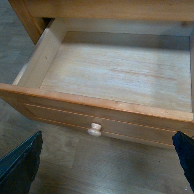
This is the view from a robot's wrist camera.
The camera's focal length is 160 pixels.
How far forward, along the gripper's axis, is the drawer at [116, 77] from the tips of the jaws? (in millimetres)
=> Approx. 268 mm.
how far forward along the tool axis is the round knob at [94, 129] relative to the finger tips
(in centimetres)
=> Approx. 13.7 cm.
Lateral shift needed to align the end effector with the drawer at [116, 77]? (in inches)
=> 1.8 in to the right.
